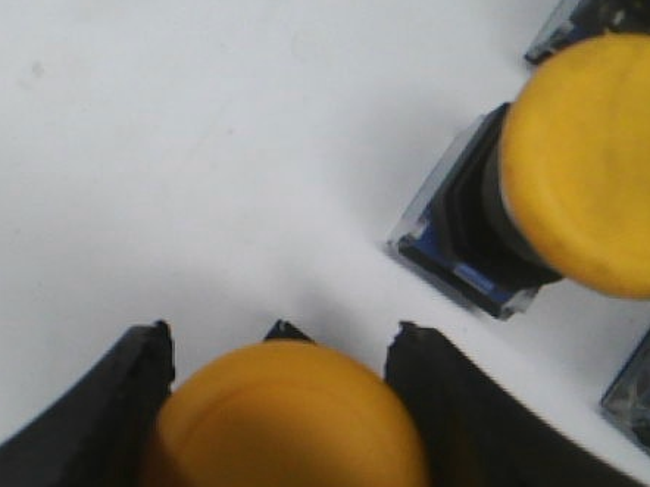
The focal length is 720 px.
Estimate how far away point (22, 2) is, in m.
0.17
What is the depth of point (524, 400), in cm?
17.0
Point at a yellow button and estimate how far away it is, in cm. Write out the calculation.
Location: (624, 161)
Endpoints: (625, 36), (625, 296)
Size in pixels = 296 - 36 = 260 px
Actual size: about 3.7 cm
Distance from the camera = focal length * actual size / size in pixels = 720 * 3.7 / 260 = 10.2 cm
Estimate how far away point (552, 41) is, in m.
0.17
